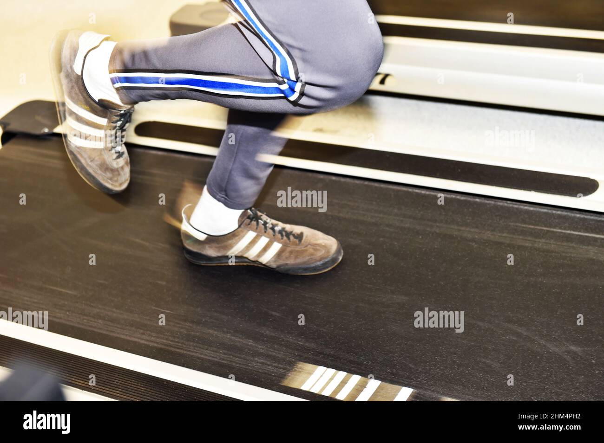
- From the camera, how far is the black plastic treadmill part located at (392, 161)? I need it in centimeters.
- The range from the camera to the black plastic treadmill part located at (392, 161) is 184.2cm.
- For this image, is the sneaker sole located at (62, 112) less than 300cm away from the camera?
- Yes
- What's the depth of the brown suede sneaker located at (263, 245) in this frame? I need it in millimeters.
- The camera sees the brown suede sneaker located at (263, 245) at a depth of 1574mm.
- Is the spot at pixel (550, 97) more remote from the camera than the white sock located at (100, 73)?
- Yes
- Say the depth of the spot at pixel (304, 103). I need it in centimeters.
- Along the camera's viewing axis, the spot at pixel (304, 103) is 124.6cm out.
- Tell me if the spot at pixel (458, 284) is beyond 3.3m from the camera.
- No
